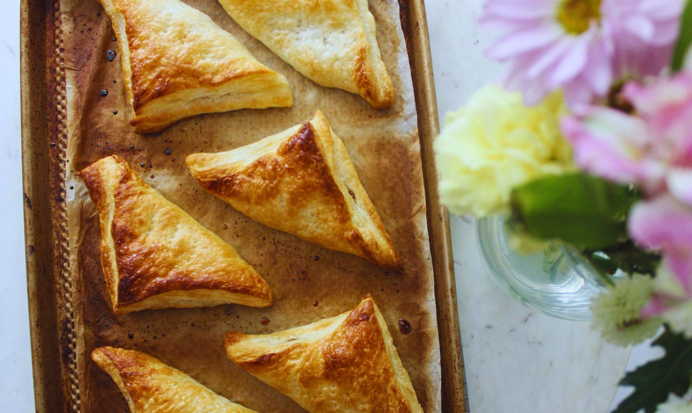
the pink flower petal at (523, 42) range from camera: 24 cm
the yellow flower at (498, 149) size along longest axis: 6 cm
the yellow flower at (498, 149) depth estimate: 24 cm
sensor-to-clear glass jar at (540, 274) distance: 42 cm
